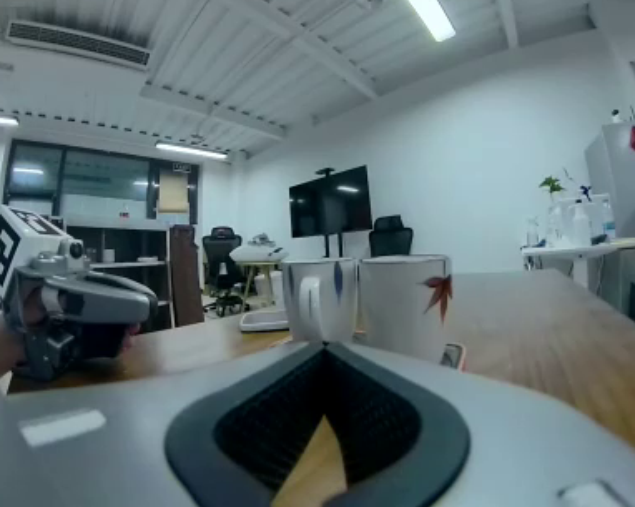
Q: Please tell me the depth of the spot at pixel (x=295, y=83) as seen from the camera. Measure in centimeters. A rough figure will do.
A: The camera is 291cm from the spot at pixel (x=295, y=83).
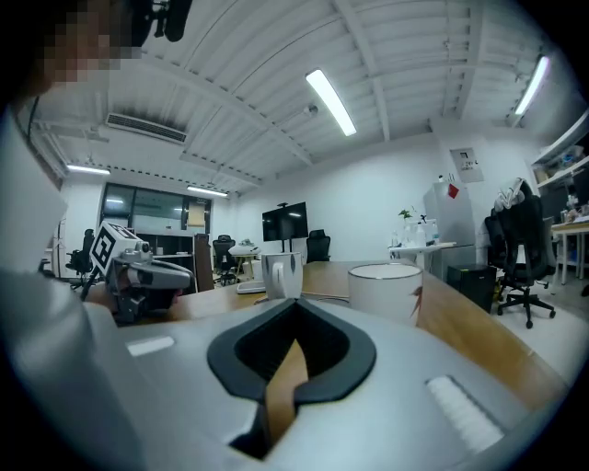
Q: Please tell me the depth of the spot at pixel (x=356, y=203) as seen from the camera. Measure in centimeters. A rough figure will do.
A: The camera is 265cm from the spot at pixel (x=356, y=203).
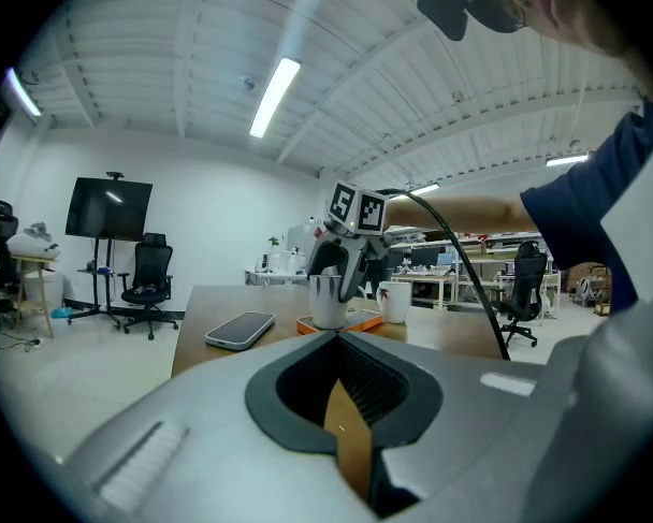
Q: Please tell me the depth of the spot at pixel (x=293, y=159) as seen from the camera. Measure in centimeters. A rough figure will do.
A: The camera is 300cm from the spot at pixel (x=293, y=159).
